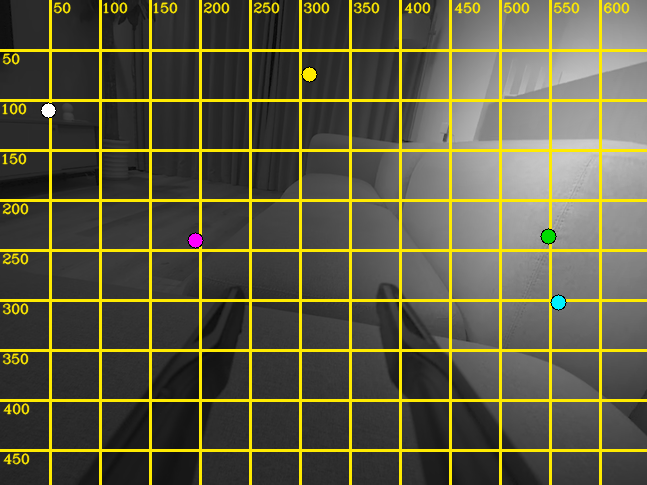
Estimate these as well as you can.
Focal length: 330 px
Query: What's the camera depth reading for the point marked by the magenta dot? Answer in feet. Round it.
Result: 6 feet.
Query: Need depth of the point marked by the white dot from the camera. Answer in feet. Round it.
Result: 8 feet.
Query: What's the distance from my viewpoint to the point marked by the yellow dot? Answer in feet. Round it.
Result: 11 feet.
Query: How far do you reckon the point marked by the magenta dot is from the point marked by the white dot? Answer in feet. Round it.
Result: 6 feet.
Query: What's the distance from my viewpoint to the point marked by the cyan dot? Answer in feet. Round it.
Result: 2 feet.
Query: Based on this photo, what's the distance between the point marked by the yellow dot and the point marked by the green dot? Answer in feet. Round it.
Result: 11 feet.
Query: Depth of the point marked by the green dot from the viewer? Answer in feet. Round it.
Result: 2 feet.
